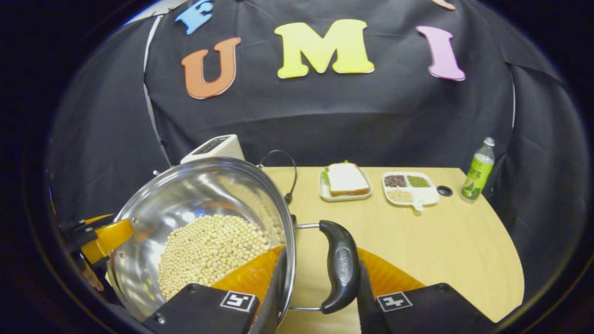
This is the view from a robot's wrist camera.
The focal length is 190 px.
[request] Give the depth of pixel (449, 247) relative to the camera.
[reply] 253 mm
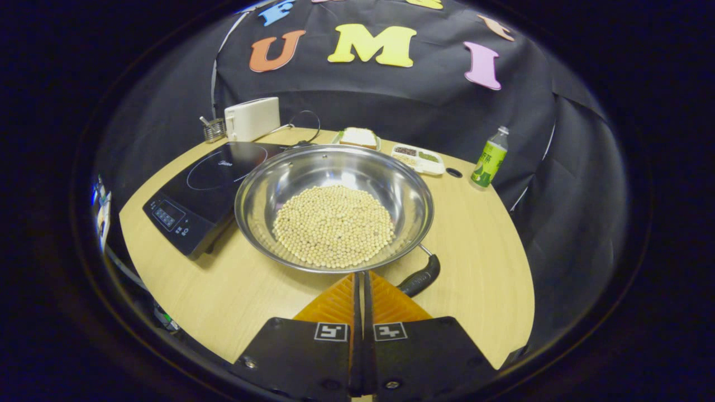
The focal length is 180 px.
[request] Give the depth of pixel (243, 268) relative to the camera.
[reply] 199 mm
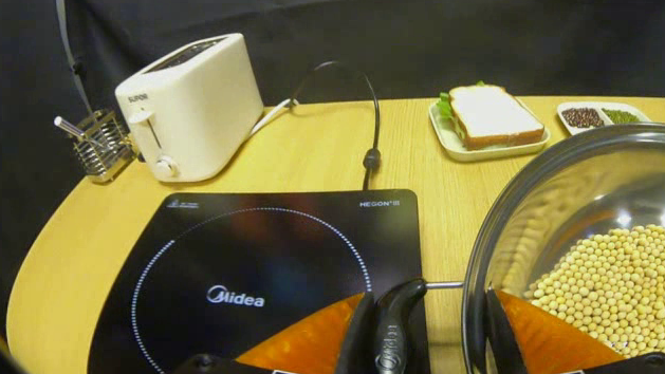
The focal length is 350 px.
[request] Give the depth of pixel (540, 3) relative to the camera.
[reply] 430 mm
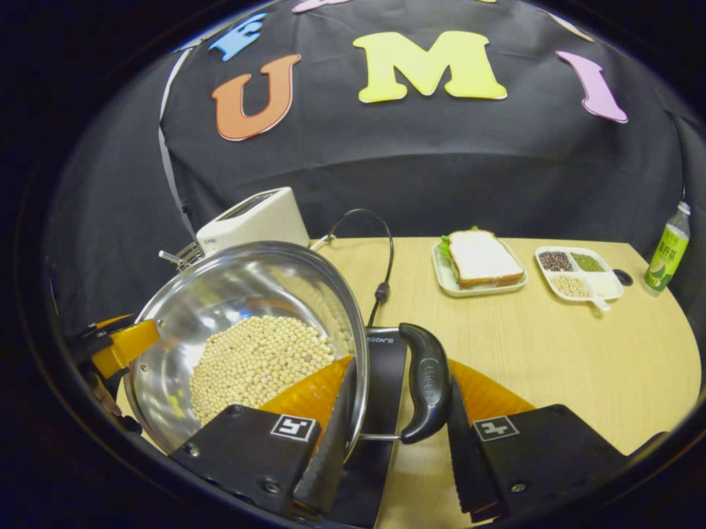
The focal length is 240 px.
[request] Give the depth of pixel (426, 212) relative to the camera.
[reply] 574 mm
